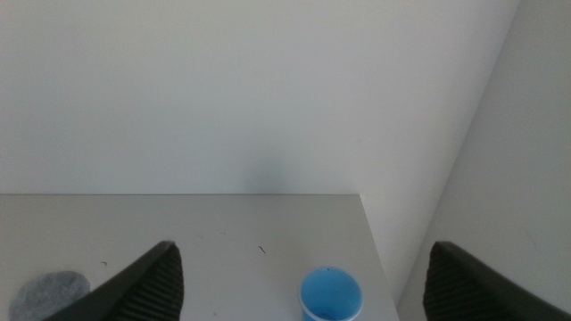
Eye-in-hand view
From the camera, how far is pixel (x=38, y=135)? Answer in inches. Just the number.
22.7
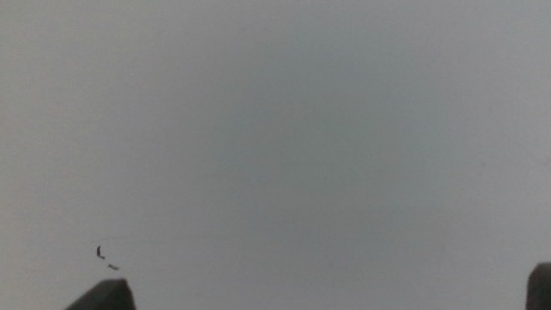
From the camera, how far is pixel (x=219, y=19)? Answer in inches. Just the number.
17.3
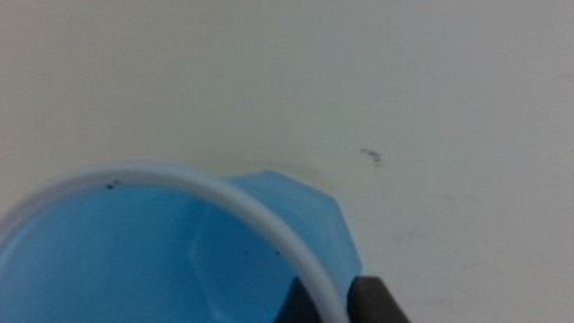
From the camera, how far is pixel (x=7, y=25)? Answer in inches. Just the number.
13.3
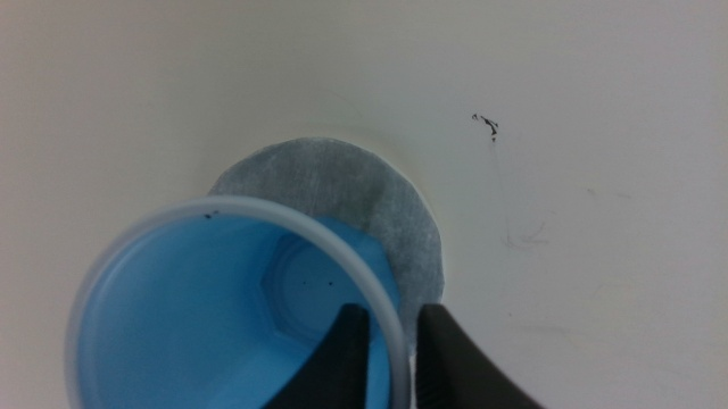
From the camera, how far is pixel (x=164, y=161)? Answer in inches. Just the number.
7.2
